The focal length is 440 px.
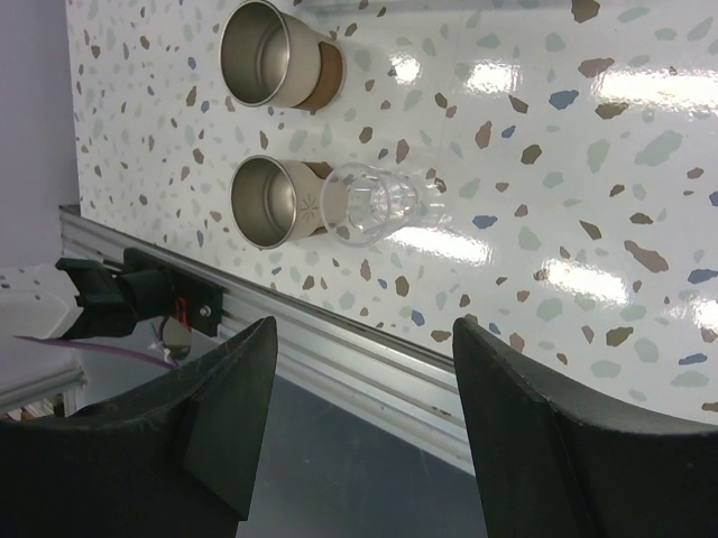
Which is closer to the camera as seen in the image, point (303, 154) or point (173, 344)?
point (303, 154)

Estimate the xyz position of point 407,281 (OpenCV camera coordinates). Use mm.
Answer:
(36, 6, 402)

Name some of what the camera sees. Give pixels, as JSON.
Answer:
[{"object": "clear cup", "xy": [383, 200]}]

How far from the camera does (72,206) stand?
719mm

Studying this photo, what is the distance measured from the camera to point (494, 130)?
1.102 feet

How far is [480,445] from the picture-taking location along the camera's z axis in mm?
112

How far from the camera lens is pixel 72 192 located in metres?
0.724

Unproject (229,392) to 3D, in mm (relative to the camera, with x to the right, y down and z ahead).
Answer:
(-31, 26, 98)

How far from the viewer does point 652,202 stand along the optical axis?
0.290m

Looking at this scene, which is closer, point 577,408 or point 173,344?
point 577,408

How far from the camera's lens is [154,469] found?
0.064 metres

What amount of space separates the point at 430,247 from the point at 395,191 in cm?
5.7

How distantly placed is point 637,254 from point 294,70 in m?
0.284

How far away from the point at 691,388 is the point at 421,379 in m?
0.207

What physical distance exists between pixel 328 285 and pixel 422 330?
4.33 inches

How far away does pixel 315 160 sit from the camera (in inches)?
16.95

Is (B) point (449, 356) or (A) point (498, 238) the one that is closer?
(A) point (498, 238)

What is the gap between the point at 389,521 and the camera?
1.512 feet
